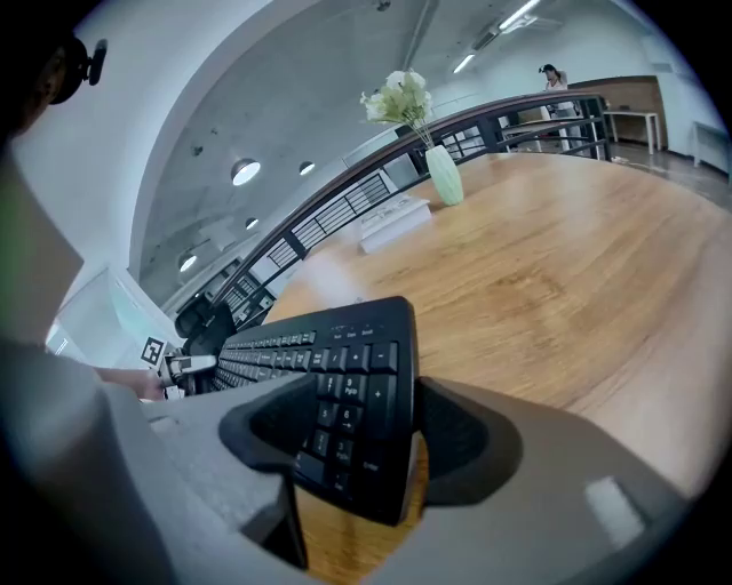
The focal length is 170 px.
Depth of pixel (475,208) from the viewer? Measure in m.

0.275 m

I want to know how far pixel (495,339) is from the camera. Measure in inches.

4.5 in

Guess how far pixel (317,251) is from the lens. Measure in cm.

73.4 cm

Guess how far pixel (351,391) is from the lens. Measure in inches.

3.6 in

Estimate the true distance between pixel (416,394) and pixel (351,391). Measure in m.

0.037 m

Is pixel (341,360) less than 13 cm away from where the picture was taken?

yes

